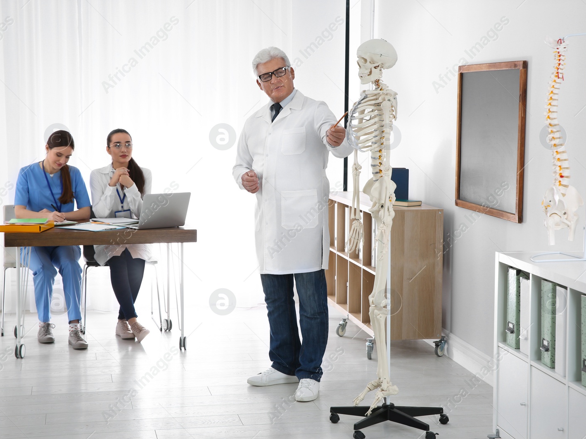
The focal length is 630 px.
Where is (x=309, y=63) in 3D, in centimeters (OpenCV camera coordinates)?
(13, -124, 501)

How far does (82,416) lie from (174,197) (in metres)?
1.22

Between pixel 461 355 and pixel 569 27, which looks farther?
pixel 461 355

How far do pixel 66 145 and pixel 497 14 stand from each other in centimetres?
253

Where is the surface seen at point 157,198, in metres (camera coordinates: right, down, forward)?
(-0.71, -0.11, 3.36)

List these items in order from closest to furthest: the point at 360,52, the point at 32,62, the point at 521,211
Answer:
the point at 360,52 → the point at 521,211 → the point at 32,62

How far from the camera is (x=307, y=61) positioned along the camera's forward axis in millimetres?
5007

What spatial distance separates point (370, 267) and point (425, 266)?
34cm

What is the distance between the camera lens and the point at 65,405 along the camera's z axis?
2.88 metres

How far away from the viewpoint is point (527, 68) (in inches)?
110

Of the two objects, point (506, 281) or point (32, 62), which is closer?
point (506, 281)

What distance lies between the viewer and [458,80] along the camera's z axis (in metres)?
3.38

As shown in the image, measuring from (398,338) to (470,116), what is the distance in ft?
4.20

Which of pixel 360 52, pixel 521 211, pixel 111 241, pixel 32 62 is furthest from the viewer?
pixel 32 62

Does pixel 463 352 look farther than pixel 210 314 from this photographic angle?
No

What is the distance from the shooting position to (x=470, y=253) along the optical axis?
3363 mm

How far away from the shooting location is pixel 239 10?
15.7 feet

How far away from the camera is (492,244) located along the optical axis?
313cm

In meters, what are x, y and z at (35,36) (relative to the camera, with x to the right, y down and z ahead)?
(-1.86, -1.32, 4.61)

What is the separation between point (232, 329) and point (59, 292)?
1.52m

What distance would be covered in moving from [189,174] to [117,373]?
6.33 feet

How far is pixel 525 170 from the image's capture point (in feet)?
9.29

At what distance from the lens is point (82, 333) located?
3.87 metres
